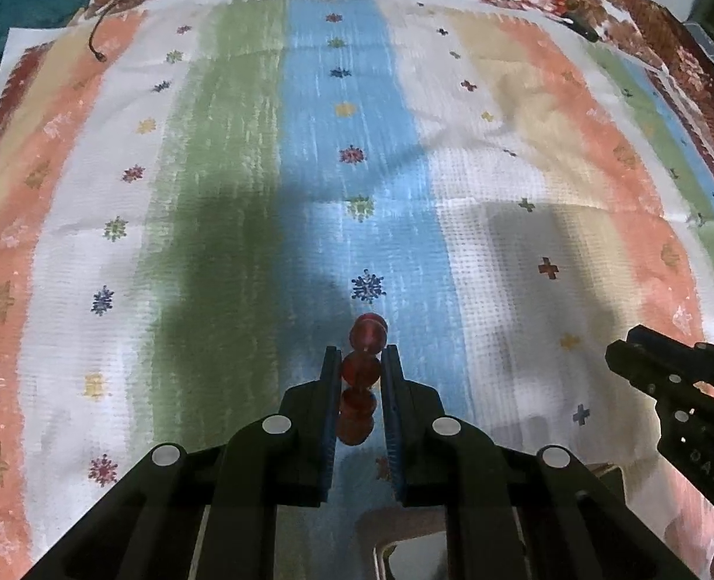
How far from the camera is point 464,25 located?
390mm

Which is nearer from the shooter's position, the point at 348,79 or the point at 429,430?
the point at 429,430

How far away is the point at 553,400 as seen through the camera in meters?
0.219

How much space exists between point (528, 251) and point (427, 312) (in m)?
0.101

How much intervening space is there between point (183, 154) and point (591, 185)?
1.262ft

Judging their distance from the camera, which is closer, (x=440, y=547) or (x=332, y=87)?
(x=440, y=547)

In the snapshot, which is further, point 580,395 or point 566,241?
point 566,241

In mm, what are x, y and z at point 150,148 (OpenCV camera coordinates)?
(-182, -122, 261)

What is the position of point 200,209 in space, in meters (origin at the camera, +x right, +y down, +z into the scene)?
(-0.116, -0.058, 0.244)

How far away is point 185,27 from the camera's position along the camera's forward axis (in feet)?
1.086

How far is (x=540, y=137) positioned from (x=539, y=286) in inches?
6.72

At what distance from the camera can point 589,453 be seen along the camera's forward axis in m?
0.204

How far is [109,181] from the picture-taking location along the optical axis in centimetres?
24.4

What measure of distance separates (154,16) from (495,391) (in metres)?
0.611

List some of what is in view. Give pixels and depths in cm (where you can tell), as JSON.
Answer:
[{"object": "teal garment", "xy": [4, 3]}, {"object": "red bead bracelet", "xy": [361, 383]}, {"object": "striped cloth", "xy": [236, 177], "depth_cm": 25.8}]

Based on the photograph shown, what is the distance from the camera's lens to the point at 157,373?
19.6 centimetres

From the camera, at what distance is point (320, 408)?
0.086m

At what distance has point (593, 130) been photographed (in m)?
0.333
